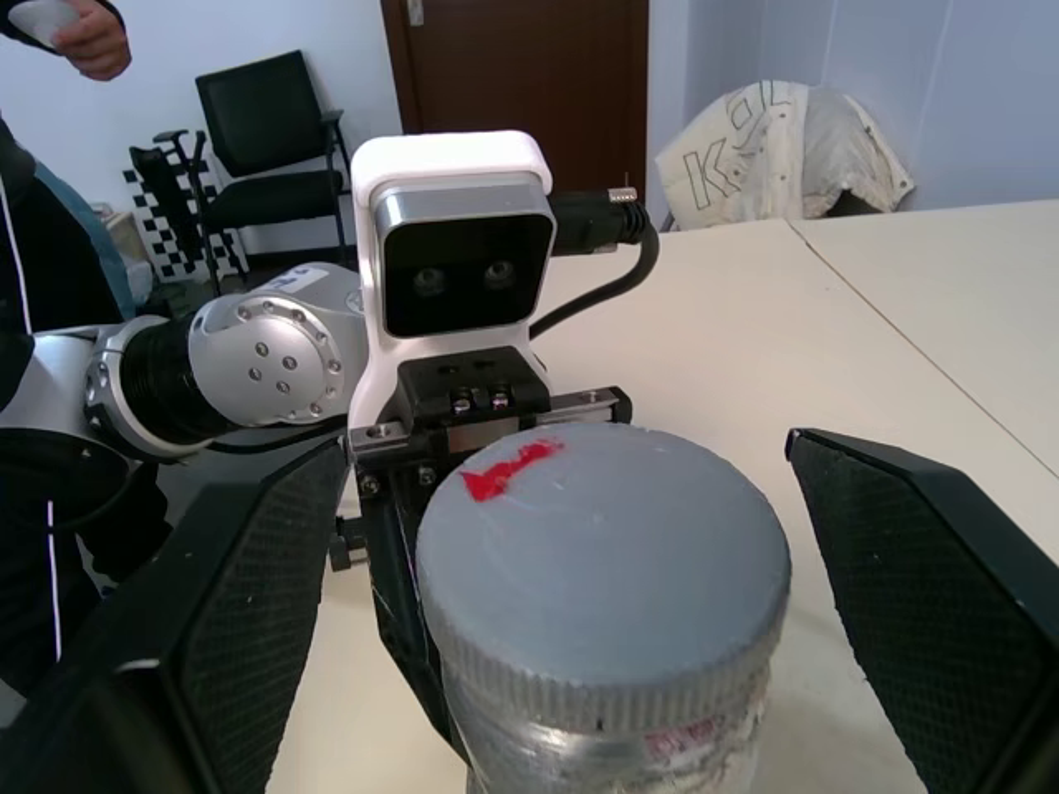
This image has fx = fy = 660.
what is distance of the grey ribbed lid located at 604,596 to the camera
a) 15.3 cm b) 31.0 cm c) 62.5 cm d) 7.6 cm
d)
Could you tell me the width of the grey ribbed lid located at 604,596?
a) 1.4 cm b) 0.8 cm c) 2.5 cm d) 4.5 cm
d)
